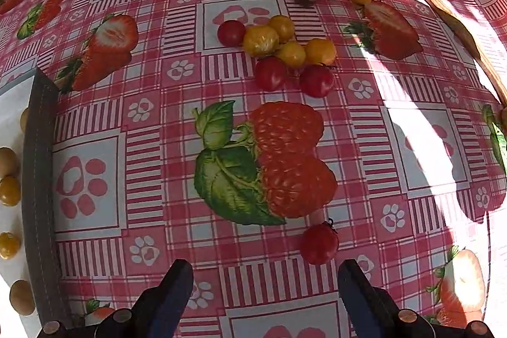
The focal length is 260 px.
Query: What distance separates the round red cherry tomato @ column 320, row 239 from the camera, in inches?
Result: 5.4 in
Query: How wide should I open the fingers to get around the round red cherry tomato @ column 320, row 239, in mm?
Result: 23 mm
